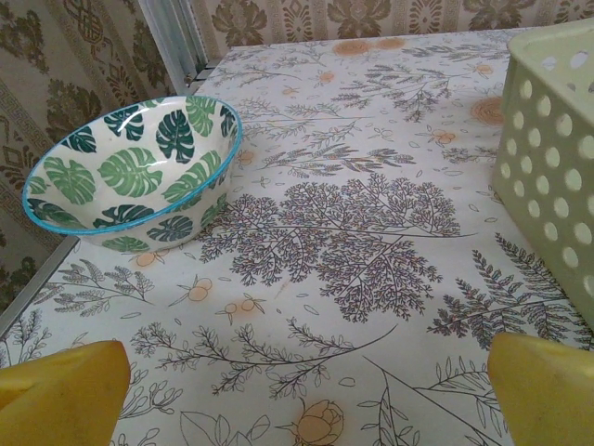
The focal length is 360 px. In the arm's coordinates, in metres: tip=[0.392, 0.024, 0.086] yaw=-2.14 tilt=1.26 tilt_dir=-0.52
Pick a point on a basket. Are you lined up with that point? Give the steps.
Basket: pixel (543, 177)
Going straight down, the gripper lands at: (329, 435)
Offset right in the image ≈ 0.103 m
Offset up in the image ≈ 0.084 m
Image right, in the arm's axes = (cos(yaw), sin(yaw)) = (cos(-2.14), sin(-2.14)) = (-0.539, -0.842)
Image up, in the arm's axes = (-sin(yaw), cos(yaw)) = (0.842, -0.539)
Move = offset right × image right + offset up × image up = 0.103 × (-0.539, -0.842) + 0.084 × (0.842, -0.539) = (0.015, -0.132) m
Goal = tip + move = (0.392, 0.024) + (0.015, -0.132) = (0.407, -0.108) m
Distance to move = √(0.015² + (-0.132)²) = 0.133 m
Lined up (within 0.02 m)? 0.133 ≥ 0.02, so no
